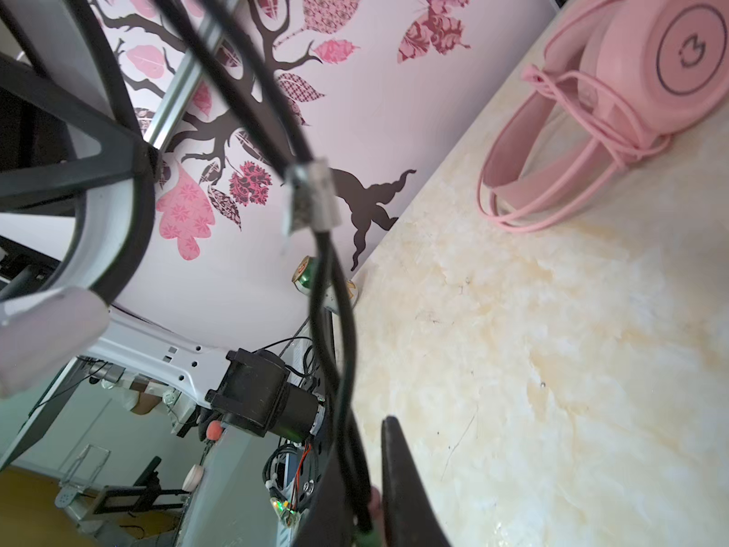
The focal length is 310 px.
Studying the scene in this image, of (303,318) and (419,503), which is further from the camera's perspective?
(303,318)

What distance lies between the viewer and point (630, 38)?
0.659 feet

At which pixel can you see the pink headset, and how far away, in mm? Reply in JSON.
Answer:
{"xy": [683, 62], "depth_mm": 203}

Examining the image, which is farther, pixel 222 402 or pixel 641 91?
pixel 222 402

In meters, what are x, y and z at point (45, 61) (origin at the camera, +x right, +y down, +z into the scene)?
(-0.137, -0.085, 0.129)

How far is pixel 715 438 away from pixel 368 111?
604 millimetres

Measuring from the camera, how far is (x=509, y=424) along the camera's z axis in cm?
23.5

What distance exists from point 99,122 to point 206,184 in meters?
0.525

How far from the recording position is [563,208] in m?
0.268

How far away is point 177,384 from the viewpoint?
1.207 feet

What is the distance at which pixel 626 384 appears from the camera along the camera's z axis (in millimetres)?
189

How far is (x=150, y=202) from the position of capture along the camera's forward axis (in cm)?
13.8

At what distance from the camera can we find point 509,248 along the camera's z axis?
32.6cm

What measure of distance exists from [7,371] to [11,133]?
12.4cm

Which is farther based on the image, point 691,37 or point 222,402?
point 222,402

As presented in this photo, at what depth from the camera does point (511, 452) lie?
22.5cm

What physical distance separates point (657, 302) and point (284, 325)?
689 mm

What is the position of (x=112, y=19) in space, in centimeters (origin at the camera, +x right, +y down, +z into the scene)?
(-40.9, -38.7, 48.6)
